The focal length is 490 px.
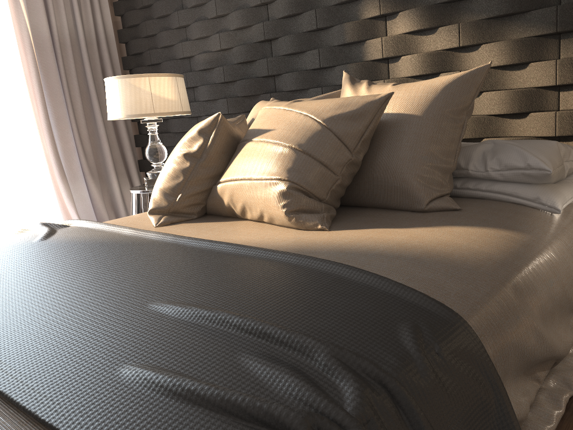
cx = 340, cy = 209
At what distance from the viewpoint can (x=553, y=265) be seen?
4.27 ft

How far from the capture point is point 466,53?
2.18 m

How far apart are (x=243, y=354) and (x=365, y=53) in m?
2.02

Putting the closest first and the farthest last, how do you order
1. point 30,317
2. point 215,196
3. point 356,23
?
1. point 30,317
2. point 215,196
3. point 356,23

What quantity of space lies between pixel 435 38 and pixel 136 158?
273cm

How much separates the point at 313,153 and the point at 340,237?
1.04 feet

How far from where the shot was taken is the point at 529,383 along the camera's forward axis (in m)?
1.15

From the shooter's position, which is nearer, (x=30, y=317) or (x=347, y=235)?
(x=30, y=317)

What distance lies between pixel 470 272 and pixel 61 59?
3.48m

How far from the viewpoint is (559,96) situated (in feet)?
6.50

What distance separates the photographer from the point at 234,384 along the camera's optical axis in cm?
68

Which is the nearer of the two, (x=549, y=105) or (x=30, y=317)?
(x=30, y=317)

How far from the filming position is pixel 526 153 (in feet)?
5.41

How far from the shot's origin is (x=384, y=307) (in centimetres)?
90

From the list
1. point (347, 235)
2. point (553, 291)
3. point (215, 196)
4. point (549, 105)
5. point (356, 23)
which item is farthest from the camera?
point (356, 23)

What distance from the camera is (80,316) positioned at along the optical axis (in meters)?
0.92

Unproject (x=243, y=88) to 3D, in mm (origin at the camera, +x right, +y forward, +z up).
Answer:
(-597, 3035, 748)

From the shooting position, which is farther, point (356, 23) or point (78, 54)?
point (78, 54)

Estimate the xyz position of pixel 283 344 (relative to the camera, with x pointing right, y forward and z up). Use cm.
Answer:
(-9, 77, -21)

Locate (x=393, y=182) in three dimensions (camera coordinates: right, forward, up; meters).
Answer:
(0.18, 1.62, 0.09)

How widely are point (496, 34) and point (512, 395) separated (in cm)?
156

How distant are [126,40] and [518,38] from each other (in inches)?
117

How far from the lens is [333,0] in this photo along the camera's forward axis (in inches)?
99.2
